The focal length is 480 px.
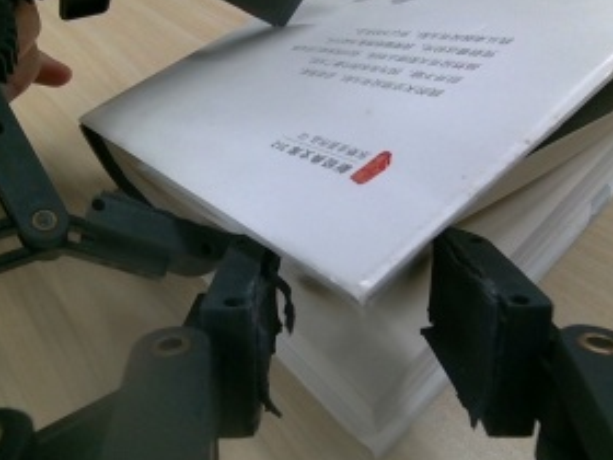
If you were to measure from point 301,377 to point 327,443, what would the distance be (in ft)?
0.068

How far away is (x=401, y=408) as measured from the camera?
0.138 m

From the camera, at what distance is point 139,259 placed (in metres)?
0.124

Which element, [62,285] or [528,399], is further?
[62,285]

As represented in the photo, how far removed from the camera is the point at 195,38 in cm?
26.2

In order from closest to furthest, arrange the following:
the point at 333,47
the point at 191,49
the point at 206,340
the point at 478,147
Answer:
the point at 206,340, the point at 478,147, the point at 333,47, the point at 191,49

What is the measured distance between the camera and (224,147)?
117mm

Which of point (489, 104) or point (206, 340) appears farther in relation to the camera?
point (489, 104)

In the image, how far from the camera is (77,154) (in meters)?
0.216

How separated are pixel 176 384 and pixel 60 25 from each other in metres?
0.296

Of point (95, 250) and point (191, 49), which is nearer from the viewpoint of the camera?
point (95, 250)

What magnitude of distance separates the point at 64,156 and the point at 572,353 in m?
0.216

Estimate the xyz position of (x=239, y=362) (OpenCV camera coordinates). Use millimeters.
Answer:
(-10, 20, 70)

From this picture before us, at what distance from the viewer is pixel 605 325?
0.480ft

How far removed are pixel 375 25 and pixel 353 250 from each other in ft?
0.349

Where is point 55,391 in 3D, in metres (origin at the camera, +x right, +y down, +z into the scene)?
(-0.079, 0.051, 0.150)

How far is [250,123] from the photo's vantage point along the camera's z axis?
0.125m

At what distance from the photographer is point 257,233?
0.089m

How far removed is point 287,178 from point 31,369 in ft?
0.386

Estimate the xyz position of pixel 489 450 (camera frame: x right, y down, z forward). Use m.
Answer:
(0.050, 0.061, 0.129)

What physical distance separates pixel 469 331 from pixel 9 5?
5.37 inches

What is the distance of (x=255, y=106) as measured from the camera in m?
0.134

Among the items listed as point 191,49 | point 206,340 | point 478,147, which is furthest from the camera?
point 191,49
